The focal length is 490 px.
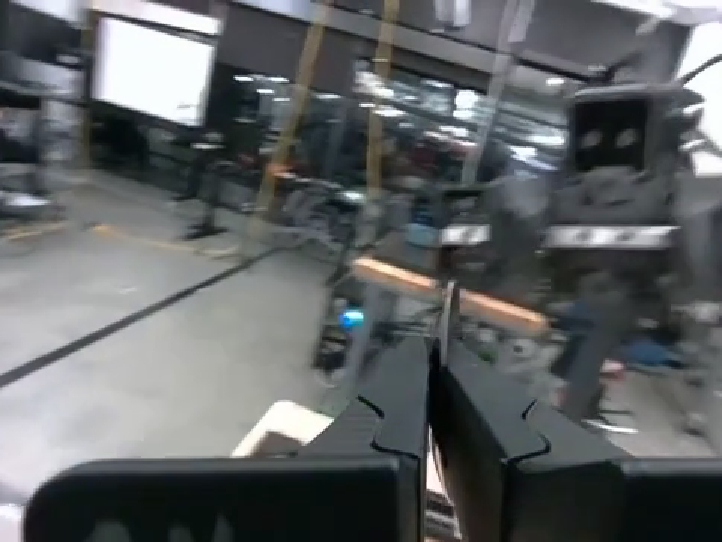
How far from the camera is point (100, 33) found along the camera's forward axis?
4720mm

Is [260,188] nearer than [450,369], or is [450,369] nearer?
[450,369]

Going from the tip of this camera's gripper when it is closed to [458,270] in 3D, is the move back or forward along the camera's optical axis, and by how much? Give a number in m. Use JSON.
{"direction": "forward", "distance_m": 0.160}

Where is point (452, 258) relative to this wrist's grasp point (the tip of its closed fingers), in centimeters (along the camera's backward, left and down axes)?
(-16.1, -3.5, -2.7)

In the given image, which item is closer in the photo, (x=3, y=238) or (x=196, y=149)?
(x=3, y=238)

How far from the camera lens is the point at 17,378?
2.049 m

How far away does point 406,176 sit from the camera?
455.0 centimetres

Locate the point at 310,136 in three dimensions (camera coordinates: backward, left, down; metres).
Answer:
(-4.575, 0.460, -1.252)

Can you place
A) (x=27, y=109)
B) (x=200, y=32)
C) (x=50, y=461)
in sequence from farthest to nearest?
(x=200, y=32), (x=27, y=109), (x=50, y=461)

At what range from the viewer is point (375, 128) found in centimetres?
450.8

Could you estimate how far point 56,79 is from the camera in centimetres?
336.7

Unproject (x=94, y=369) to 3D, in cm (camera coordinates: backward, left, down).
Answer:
(-224.7, 120.0, 44.5)

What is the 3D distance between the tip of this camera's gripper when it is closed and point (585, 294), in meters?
0.174

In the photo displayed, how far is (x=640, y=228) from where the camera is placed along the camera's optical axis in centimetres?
23.2

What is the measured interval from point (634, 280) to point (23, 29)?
4.029m

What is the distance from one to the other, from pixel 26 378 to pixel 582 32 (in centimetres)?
473.7

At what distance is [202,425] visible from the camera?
2.059 m

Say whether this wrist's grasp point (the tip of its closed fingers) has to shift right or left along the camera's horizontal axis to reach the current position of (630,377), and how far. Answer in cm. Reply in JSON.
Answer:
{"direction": "right", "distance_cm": 220.9}

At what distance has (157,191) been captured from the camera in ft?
17.876

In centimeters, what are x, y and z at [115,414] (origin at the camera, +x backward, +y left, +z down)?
(-199.3, 98.3, 57.7)

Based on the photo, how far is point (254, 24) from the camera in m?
4.521

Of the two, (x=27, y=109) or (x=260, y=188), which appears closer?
(x=27, y=109)

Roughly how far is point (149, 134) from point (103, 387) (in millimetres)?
3748

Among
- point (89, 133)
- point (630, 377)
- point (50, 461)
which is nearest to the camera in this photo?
point (50, 461)

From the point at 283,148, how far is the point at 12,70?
6.240 ft

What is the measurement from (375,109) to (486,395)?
4674mm

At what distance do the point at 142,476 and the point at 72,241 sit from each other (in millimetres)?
4144
